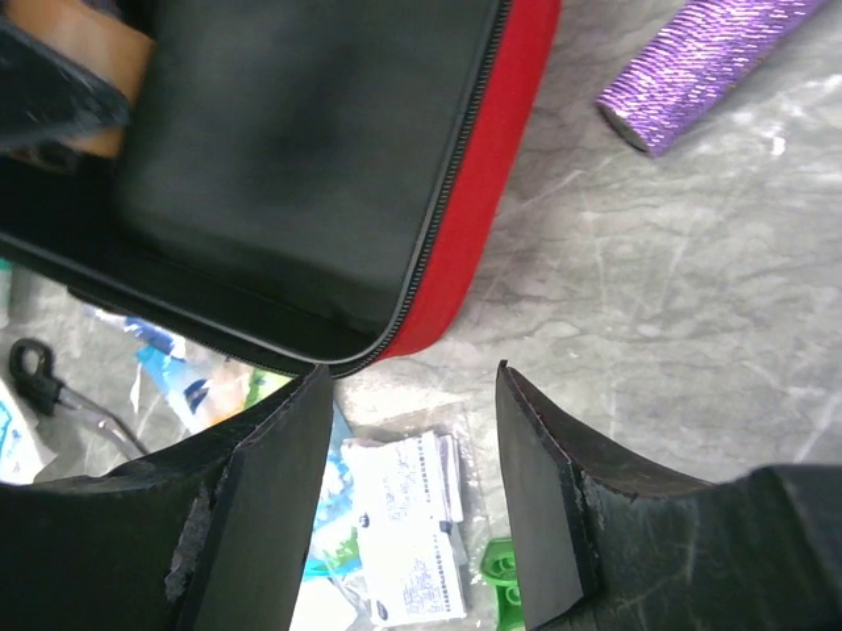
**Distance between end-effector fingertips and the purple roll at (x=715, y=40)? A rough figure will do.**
7 inches, roughly.

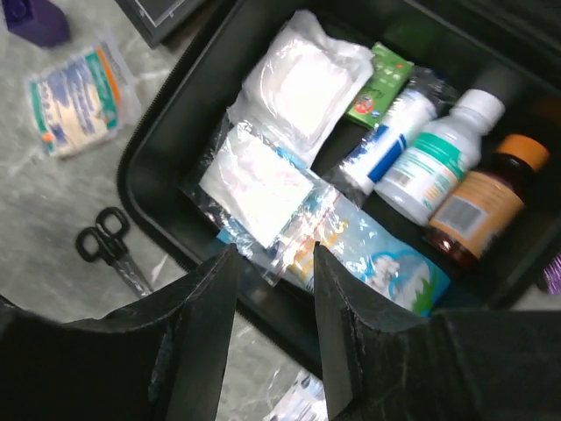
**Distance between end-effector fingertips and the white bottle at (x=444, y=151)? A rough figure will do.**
6 inches, roughly.

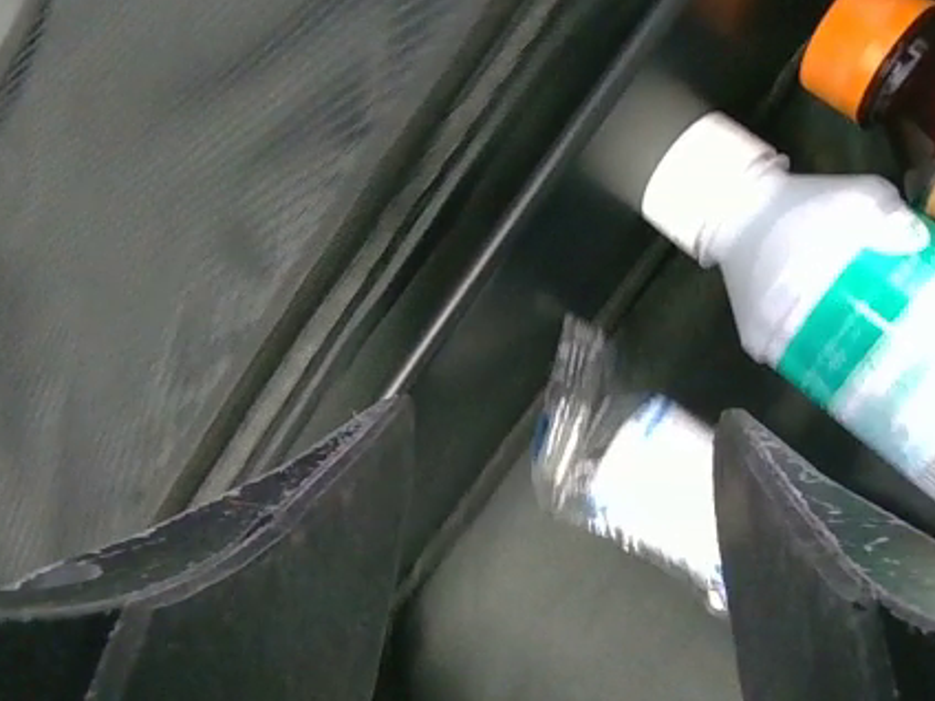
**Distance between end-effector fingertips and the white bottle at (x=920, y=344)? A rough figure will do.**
3 inches, roughly.

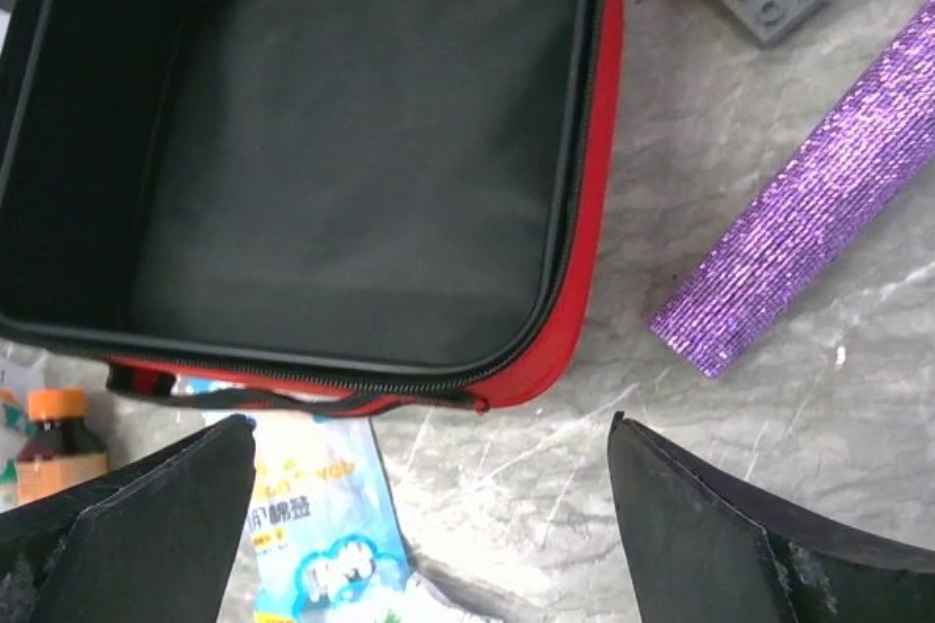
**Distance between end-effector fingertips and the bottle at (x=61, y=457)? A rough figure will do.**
11 inches, roughly.

